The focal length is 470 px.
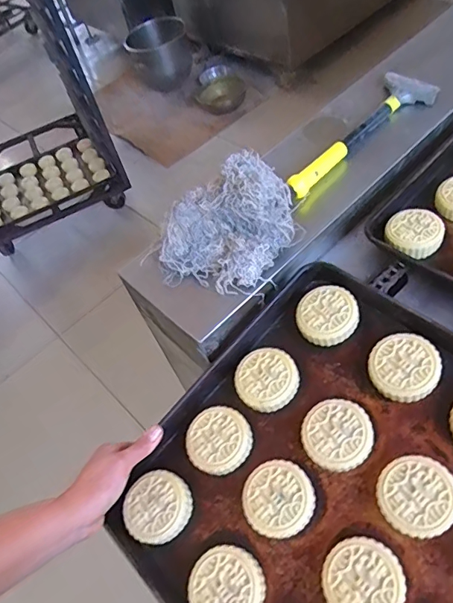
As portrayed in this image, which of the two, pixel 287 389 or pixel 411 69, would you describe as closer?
pixel 287 389

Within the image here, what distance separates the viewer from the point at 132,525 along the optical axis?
501mm

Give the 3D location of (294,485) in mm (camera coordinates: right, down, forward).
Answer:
(69, 186, 477)

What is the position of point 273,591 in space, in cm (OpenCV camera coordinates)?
(4.6, 28.2, 45.8)

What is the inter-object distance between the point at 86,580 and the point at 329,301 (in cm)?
110.3

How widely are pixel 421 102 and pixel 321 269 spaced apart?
1.174ft

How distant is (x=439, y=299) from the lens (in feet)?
1.97

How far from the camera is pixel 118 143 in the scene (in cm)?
244.6

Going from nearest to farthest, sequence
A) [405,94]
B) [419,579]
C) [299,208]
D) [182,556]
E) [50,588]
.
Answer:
[419,579]
[182,556]
[299,208]
[405,94]
[50,588]

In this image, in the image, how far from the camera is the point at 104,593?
1.22 m

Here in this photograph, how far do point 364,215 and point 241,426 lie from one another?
0.36m

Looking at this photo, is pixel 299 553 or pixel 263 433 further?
pixel 263 433

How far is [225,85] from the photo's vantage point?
99.70 inches

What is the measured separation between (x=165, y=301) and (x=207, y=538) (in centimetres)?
28.4

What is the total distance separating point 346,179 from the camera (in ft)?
2.32

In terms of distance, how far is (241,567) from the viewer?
1.484 ft

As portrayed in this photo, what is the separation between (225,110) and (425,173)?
199.2cm

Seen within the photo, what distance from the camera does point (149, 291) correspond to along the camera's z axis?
0.62 metres

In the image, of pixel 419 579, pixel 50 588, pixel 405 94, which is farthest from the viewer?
pixel 50 588

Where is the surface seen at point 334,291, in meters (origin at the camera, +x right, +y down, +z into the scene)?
(0.131, -0.012, 0.570)

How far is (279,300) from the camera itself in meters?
0.59

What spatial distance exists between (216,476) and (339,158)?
472 mm

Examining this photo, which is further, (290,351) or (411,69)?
(411,69)
